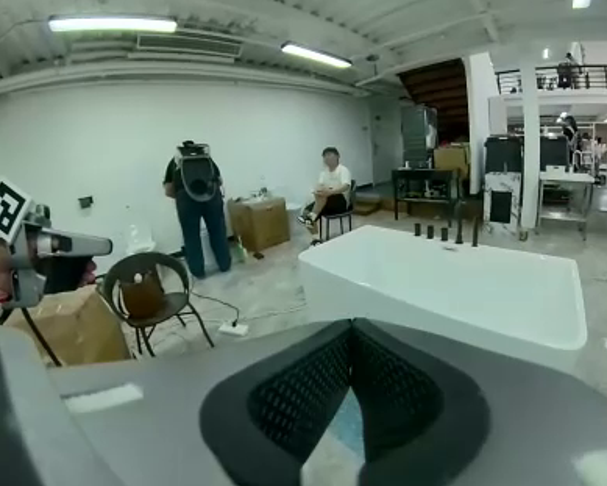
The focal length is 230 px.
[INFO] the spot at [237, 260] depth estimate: 3.19 meters
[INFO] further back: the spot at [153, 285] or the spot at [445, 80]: the spot at [445, 80]
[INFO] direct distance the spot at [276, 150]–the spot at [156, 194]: 2.10 meters
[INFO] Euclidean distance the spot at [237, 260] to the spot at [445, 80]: 4.79 meters
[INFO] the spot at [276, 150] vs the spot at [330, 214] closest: the spot at [330, 214]
